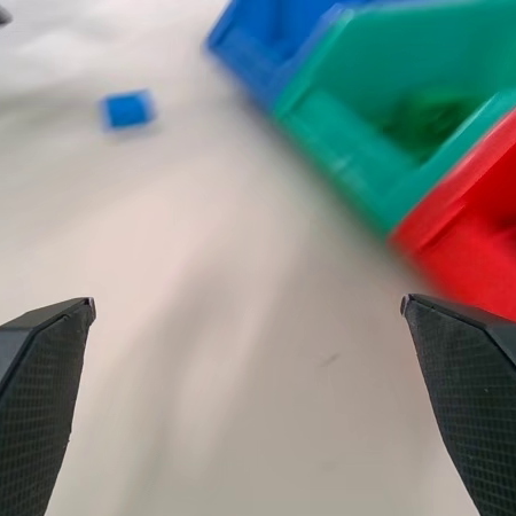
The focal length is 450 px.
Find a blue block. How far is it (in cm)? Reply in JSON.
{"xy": [125, 109], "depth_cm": 30.0}
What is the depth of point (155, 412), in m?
0.173
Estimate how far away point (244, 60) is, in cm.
28.7
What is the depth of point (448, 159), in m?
0.180
